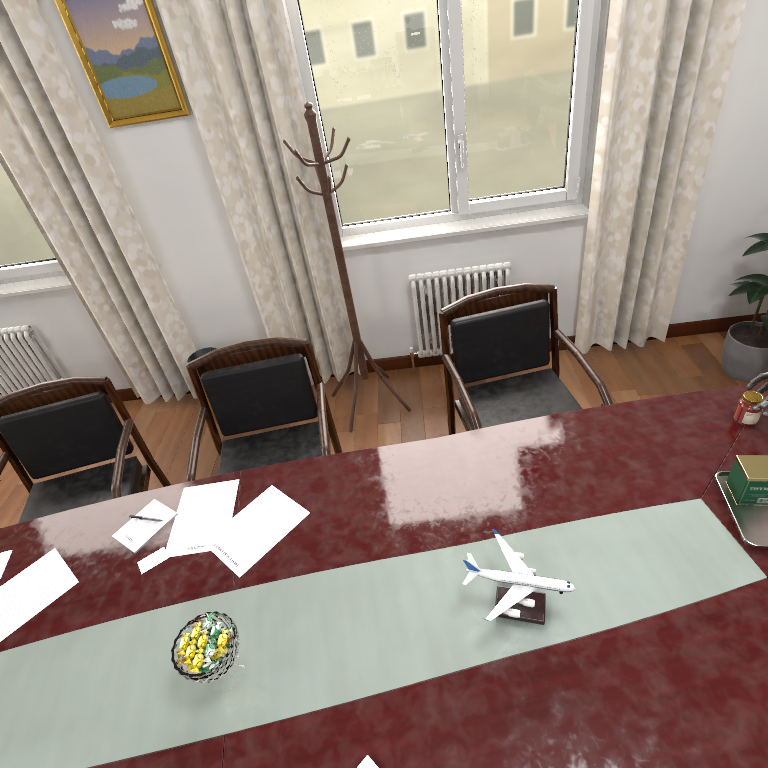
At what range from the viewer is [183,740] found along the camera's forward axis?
1260 millimetres

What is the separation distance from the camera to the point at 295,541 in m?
1.665

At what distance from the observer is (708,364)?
3168 mm

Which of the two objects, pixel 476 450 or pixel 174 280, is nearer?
pixel 476 450

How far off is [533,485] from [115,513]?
58.07 inches

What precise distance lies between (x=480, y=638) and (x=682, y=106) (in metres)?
2.568

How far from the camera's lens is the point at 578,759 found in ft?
3.679

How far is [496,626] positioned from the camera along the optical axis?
4.484 ft

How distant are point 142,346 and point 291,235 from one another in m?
1.258

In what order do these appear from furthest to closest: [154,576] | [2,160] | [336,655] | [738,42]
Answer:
[2,160], [738,42], [154,576], [336,655]

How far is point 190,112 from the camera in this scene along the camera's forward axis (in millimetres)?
2585

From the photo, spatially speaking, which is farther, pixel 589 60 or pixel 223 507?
pixel 589 60

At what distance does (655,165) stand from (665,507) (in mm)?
1894

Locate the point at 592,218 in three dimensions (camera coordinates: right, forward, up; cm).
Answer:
(113.0, 281.1, 89.7)

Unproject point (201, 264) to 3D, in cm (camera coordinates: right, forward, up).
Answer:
(-108.9, 309.4, 71.3)

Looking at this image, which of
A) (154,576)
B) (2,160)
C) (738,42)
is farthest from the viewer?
(2,160)

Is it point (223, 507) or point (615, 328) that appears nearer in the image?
point (223, 507)

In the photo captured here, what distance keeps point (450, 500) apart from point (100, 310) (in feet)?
8.323

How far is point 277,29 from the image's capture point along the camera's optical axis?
90.19 inches

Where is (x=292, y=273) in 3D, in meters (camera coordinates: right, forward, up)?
(-0.540, 3.062, 0.653)

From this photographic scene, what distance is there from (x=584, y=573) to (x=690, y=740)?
16.48 inches

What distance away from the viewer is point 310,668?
4.428ft

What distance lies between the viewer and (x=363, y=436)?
3.102 m
